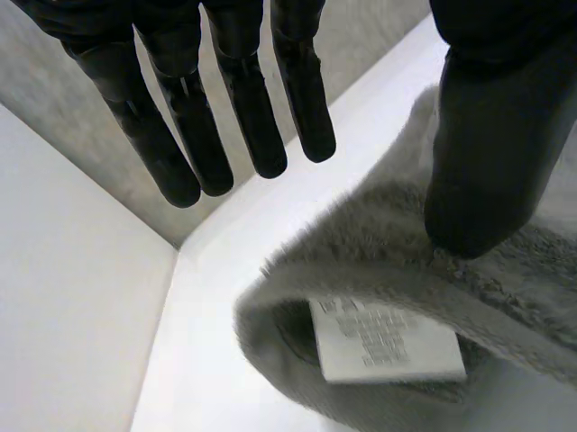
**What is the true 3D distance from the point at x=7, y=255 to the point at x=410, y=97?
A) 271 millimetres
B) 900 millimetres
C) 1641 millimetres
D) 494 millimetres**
D

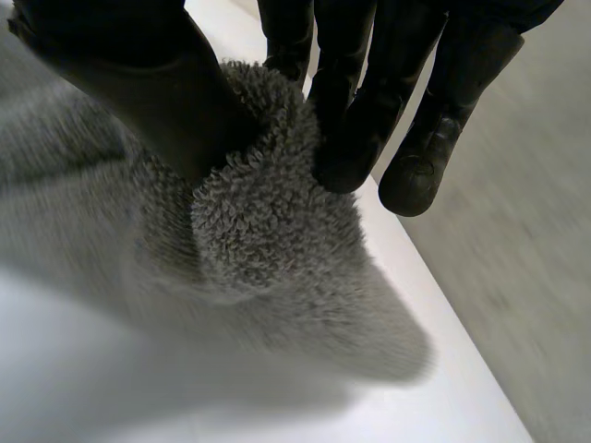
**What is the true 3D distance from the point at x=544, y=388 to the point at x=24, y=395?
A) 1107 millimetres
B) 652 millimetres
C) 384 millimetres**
B

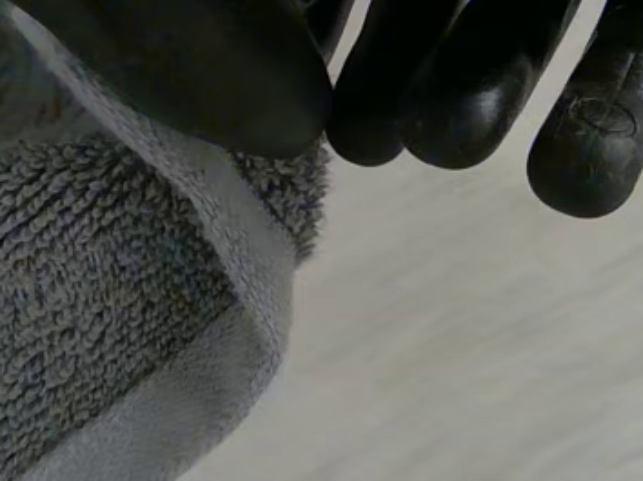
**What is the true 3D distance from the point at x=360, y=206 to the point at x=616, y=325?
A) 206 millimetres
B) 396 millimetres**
A

